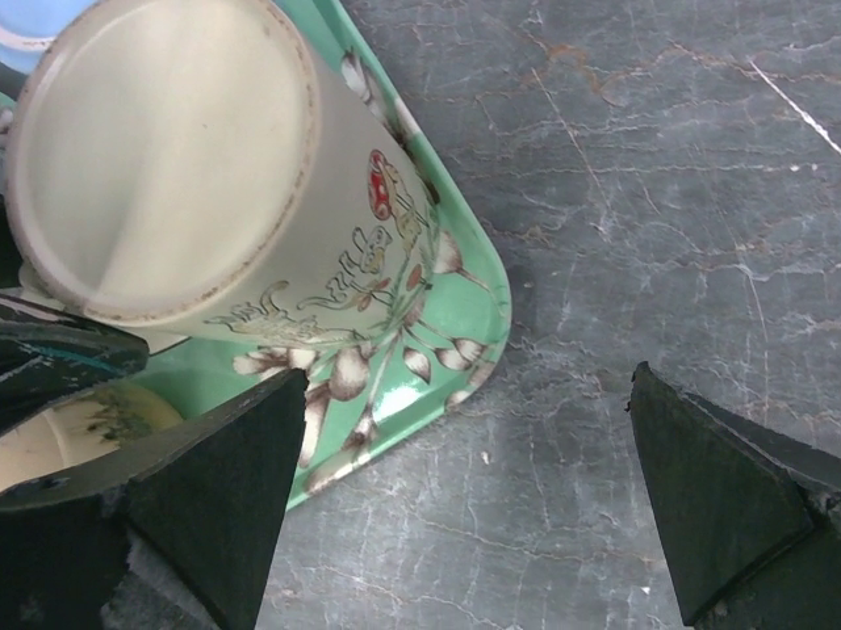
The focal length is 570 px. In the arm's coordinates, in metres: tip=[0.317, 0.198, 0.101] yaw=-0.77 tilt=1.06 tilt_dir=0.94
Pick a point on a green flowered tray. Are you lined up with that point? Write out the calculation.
Green flowered tray: pixel (477, 309)
Where the gripper would land, going straight down: (518, 389)
Offset right in the image ≈ -0.016 m
Offset up in the image ≈ 0.033 m
Image right, in the arm's axes = (cos(yaw), sin(yaw)) = (cos(-0.77), sin(-0.77)) = (0.718, -0.696)
Image up, in the arm's axes = (-sin(yaw), cos(yaw)) = (0.696, 0.718)
Move = offset right × image right + offset up × image up = -0.016 × (0.718, -0.696) + 0.033 × (0.696, 0.718) = (0.011, 0.035) m
New position = tip + move = (0.317, 0.198) + (0.011, 0.035) = (0.328, 0.233) m
Length of the move = √(0.011² + 0.035²) = 0.037 m
Lined up (within 0.02 m)? 0.037 ≥ 0.02, so no
